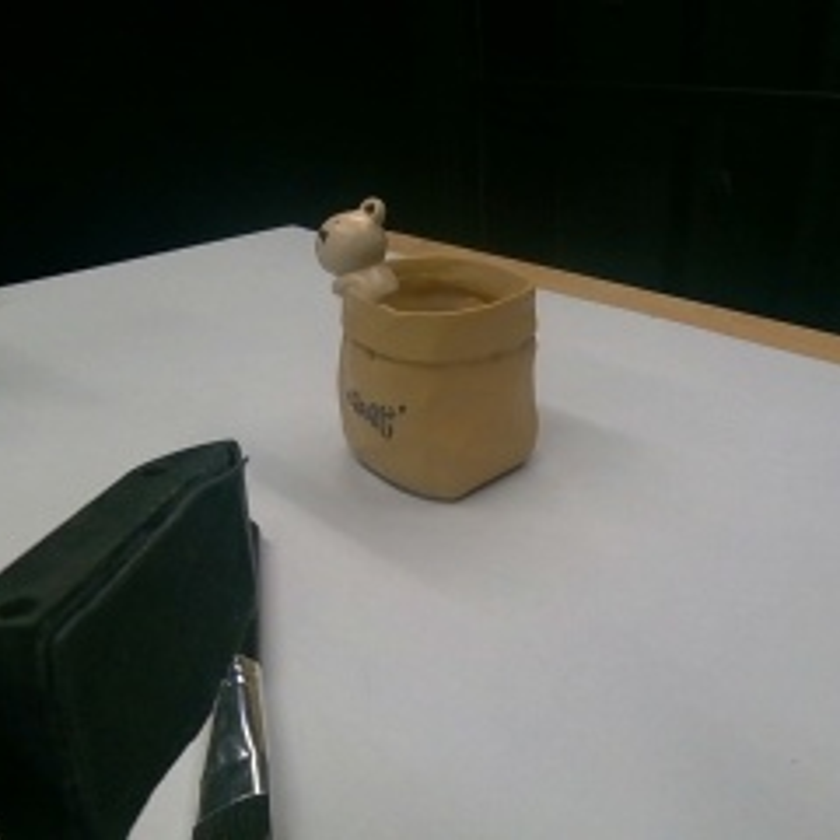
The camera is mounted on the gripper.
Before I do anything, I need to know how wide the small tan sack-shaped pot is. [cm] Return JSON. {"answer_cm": 7.5}
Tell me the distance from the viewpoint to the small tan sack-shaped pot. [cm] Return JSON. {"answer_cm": 26.5}
